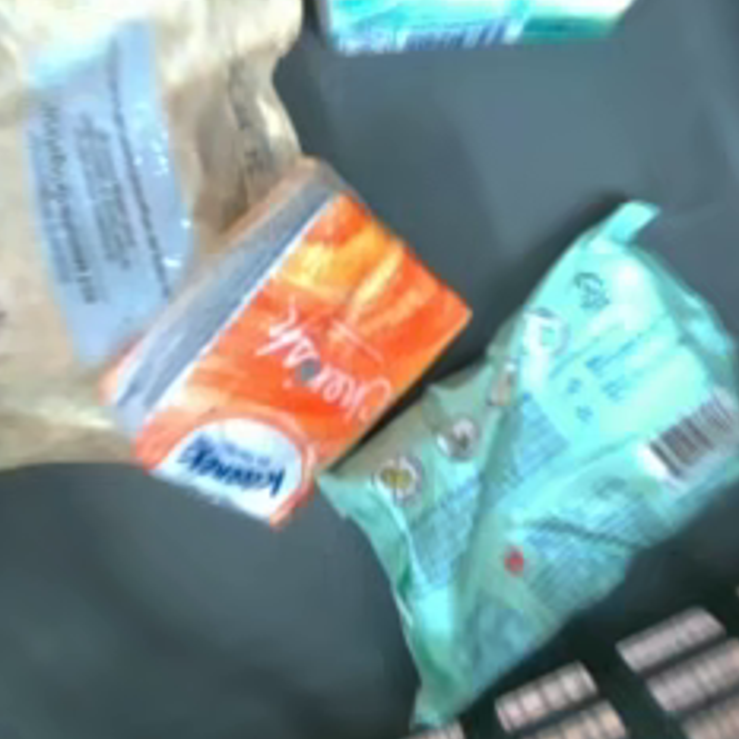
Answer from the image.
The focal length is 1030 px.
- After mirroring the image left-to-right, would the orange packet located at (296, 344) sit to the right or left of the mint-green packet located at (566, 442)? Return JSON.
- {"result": "right"}
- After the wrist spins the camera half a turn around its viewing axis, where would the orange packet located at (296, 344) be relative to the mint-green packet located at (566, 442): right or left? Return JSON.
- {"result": "right"}
